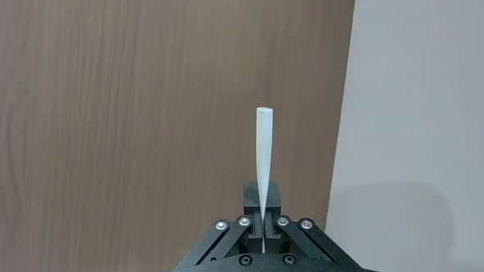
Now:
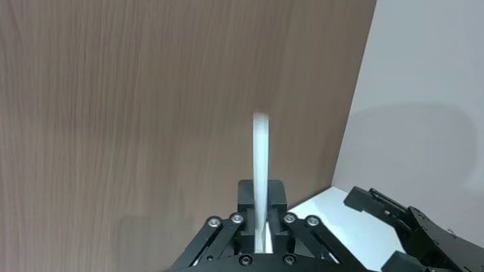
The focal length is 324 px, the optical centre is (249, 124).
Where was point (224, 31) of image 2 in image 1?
[204, 155]
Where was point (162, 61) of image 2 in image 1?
[148, 195]
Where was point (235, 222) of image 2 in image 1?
on the gripper
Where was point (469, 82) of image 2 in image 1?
[434, 166]
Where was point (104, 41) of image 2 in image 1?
[95, 189]
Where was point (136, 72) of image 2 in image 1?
[124, 210]
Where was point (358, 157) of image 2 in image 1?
[342, 238]
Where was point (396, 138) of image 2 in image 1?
[375, 219]
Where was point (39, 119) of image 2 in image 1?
out of view
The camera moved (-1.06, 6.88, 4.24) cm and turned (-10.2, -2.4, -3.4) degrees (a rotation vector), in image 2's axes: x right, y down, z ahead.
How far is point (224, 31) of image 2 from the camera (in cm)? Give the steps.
In image 1: (204, 155)
Lens distortion: small
With the camera's turn undone = (204, 155) rotated by (10.2, 2.4, 3.4) degrees = (218, 95)
Shift in y = 95 - 31 = 64 px
Pixels from centre = 95 - 124 = -29 px
Depth = (focal length * move down - pixels from centre * move ahead) / shift = (324 * 6.88 - (-29) * 4.24) / 64 = (2229.12 - (-122.96)) / 64 = 2352.08 / 64 = 36.8 cm
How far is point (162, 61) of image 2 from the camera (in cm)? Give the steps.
In image 1: (148, 195)
Lens distortion: small
With the camera's turn undone = (148, 195) rotated by (10.2, 2.4, 3.4) degrees = (162, 130)
Shift in y = 130 - 61 = 69 px
Pixels from centre = 130 - 124 = 6 px
Depth = (focal length * move down - pixels from centre * move ahead) / shift = (324 * 6.88 - 6 * 4.24) / 69 = (2229.12 - 25.44) / 69 = 2203.68 / 69 = 31.9 cm
